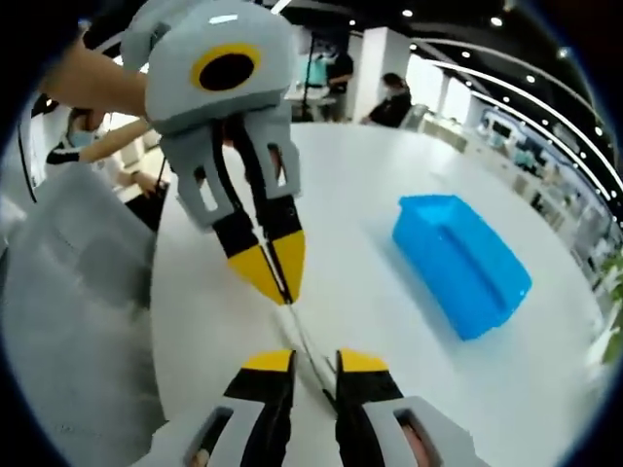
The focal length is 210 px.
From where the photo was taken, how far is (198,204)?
0.341 ft

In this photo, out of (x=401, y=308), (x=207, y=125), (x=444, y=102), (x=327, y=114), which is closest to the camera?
(x=207, y=125)

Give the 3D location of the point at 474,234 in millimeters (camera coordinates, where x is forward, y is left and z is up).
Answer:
(213, -212, 18)

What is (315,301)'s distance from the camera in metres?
0.176

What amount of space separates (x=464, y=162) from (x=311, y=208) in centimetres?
72.6

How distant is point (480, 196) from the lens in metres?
0.391

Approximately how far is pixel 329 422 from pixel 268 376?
8.3 cm

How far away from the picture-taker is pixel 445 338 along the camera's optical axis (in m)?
0.151

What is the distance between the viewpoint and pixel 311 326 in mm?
159

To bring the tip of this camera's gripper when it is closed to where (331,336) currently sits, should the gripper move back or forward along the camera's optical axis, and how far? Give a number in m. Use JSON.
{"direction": "forward", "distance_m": 0.029}

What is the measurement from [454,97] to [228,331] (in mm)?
6023

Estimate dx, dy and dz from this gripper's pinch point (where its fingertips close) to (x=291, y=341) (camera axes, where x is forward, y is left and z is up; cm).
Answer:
(2.4, 2.2, -1.1)

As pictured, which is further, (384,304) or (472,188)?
(472,188)

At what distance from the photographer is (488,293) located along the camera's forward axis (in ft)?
0.598

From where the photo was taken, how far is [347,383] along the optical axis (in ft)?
0.235

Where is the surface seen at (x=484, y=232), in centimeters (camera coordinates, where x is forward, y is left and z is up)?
(19.9, -21.8, 2.1)

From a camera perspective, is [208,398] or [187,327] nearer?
[208,398]

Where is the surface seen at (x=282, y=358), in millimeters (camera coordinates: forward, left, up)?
(89, 15, -53)

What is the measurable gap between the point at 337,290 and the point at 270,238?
0.296 ft

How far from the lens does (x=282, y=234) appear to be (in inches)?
4.86

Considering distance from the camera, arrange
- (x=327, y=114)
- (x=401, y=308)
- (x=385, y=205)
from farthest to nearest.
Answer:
(x=327, y=114) > (x=385, y=205) > (x=401, y=308)

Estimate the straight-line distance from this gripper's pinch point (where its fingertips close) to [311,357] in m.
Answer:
0.027

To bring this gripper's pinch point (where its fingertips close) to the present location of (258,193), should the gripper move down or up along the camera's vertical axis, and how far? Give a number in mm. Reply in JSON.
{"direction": "up", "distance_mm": 95}

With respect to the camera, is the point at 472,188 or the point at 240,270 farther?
the point at 472,188

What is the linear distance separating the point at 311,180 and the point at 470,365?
1.084ft

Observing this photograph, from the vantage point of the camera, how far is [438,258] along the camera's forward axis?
6.68 inches

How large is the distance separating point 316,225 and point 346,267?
0.068 m
